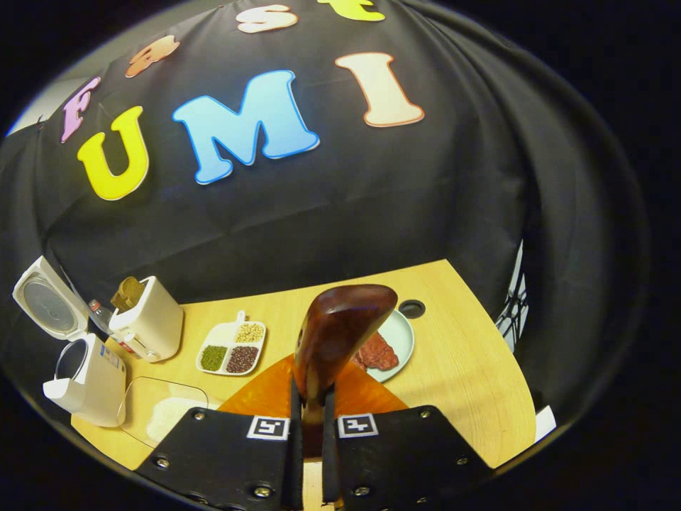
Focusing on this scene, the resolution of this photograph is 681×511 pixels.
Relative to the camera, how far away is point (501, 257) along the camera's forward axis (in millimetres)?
625

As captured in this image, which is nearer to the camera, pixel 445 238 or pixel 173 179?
pixel 173 179

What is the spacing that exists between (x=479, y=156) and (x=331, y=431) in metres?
0.741

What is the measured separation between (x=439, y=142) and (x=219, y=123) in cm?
60.2

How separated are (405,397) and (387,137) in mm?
642

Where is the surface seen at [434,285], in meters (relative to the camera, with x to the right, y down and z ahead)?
(0.221, 0.077, 0.497)

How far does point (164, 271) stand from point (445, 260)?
874mm

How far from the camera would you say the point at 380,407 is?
0.080 m

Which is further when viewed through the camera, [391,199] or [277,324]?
[391,199]

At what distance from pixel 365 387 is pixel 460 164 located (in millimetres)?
670

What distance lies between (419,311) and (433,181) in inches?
15.70

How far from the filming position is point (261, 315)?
0.515 metres

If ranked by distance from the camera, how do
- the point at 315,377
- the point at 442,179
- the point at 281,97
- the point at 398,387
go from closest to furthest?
the point at 315,377, the point at 398,387, the point at 281,97, the point at 442,179

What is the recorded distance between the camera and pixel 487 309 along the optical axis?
73.8 cm

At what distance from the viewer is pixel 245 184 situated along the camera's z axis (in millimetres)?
544

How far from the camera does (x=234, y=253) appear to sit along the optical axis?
62.2 centimetres

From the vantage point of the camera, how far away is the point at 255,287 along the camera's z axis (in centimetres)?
68.2

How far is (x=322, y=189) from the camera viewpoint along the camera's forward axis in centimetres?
57.5

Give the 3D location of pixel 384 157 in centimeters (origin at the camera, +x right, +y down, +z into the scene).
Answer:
(12.5, -29.2, 54.6)

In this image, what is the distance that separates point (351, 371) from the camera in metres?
0.115

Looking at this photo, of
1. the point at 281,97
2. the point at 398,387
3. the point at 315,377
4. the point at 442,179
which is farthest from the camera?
the point at 442,179

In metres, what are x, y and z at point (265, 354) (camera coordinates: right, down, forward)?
(-0.144, 0.226, 0.401)

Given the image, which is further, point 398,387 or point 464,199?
point 464,199
